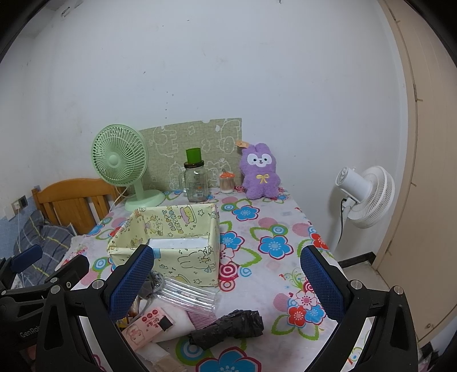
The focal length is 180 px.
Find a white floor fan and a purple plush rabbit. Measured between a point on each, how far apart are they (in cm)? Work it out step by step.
White floor fan: at (370, 191), depth: about 55.0 cm
Purple plush rabbit: at (257, 164), depth: about 61.2 cm
Offset in the image plane: about 49.4 cm
Depth offset = 61.2 - 55.0 = 6.2 cm
Straight-line distance = sqrt(offset in the image plane^2 + depth offset^2) = sqrt(49.4^2 + 6.2^2) = 49.8 cm
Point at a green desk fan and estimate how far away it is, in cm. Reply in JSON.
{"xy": [119, 152], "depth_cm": 45.9}
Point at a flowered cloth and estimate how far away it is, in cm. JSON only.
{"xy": [264, 234], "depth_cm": 42.8}
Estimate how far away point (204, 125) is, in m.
0.655
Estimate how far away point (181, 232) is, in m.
0.403
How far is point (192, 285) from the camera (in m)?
0.281
